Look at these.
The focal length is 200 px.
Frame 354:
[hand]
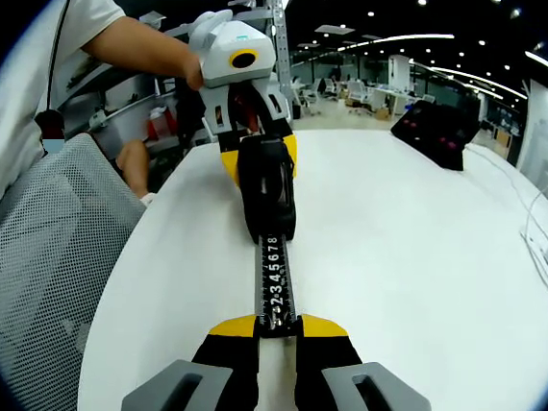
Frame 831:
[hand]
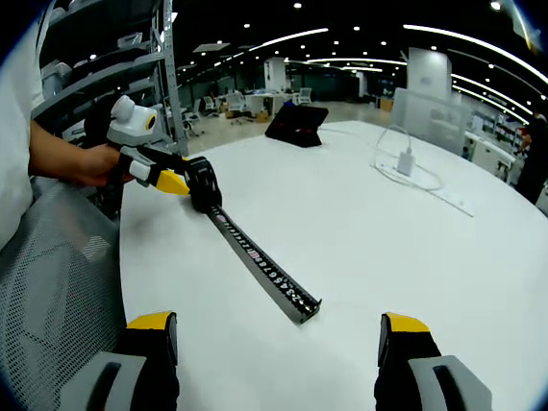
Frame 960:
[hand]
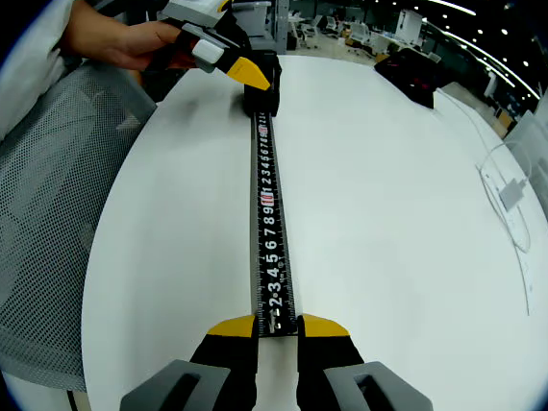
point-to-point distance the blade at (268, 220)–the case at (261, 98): 163 millimetres.
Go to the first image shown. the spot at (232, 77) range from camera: 177 millimetres.
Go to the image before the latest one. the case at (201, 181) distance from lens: 318 millimetres.
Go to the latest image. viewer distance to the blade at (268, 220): 159 millimetres.
